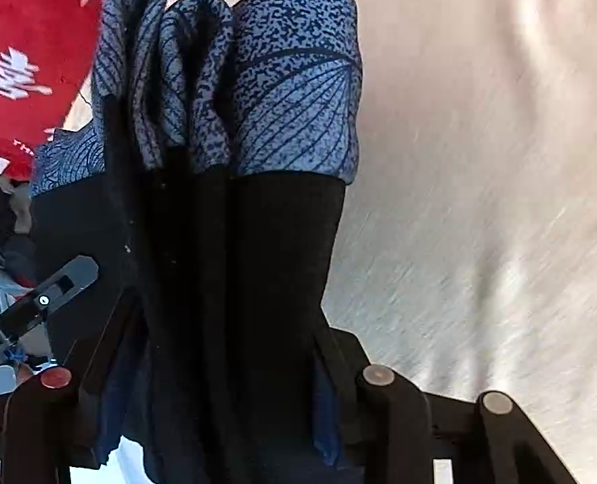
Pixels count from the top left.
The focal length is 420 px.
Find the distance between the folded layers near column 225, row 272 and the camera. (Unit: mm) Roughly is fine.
In camera coordinates, the folded layers near column 225, row 272 have a depth of 90 mm.

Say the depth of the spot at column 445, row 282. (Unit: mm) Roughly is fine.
The z-distance from the camera to the spot at column 445, row 282 is 176 mm.

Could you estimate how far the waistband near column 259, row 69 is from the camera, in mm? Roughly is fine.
The camera's distance to the waistband near column 259, row 69 comes out to 94 mm.

